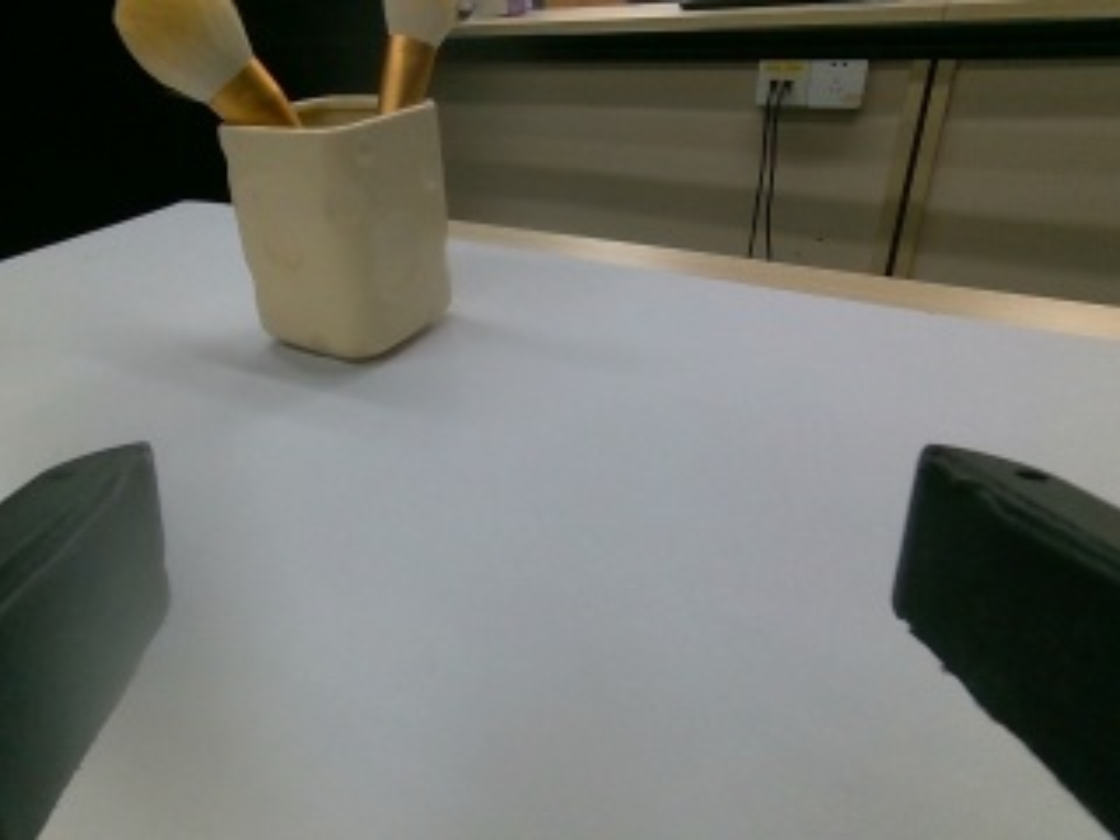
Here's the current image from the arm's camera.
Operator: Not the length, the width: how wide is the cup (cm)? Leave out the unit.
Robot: 9.8
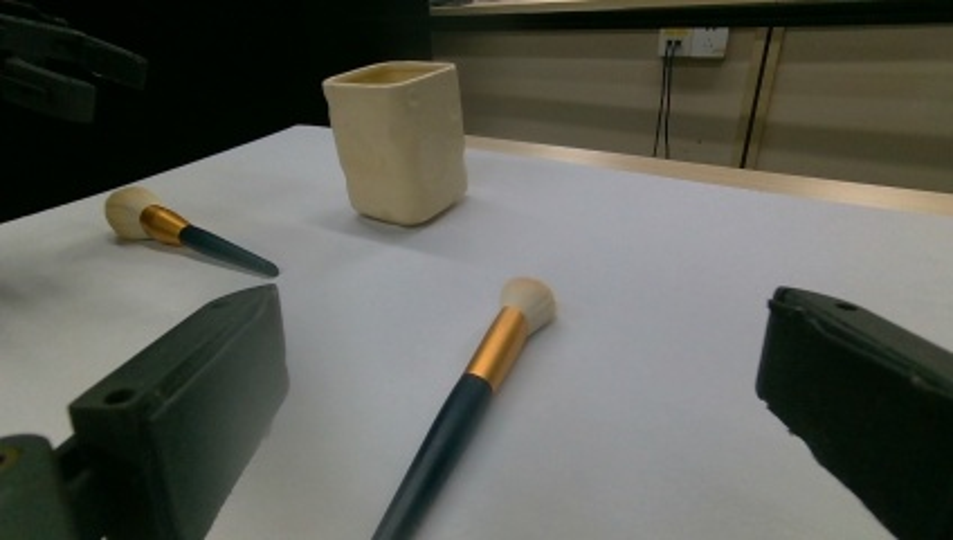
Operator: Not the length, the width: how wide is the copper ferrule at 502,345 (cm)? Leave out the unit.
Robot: 1.7
